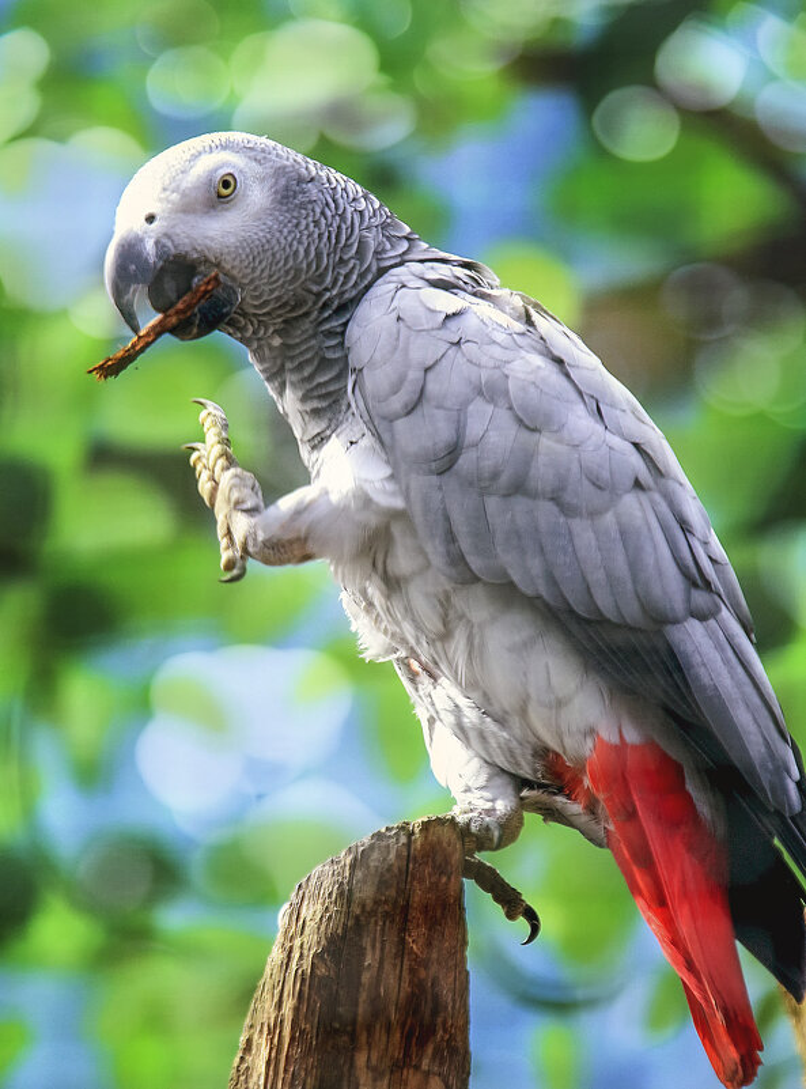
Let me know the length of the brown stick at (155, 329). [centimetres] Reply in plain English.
It's about 4.0 centimeters long.
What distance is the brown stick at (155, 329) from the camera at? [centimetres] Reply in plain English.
Estimated at 41.0 centimeters.
